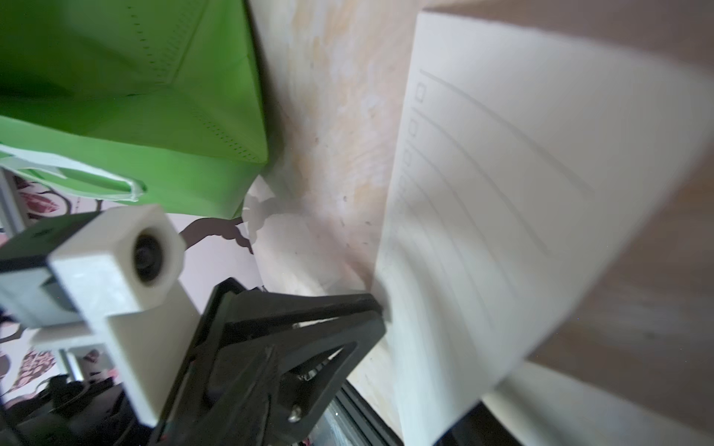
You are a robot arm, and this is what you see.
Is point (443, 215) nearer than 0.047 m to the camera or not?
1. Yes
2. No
2

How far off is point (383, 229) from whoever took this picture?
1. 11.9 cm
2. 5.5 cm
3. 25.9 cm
1

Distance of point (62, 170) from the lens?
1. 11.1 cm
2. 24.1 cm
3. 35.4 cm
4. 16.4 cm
2

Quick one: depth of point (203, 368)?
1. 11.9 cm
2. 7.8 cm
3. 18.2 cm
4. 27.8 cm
1

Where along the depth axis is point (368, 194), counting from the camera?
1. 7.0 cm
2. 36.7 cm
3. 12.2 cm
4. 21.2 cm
3

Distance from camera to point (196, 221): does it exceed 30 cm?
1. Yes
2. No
1

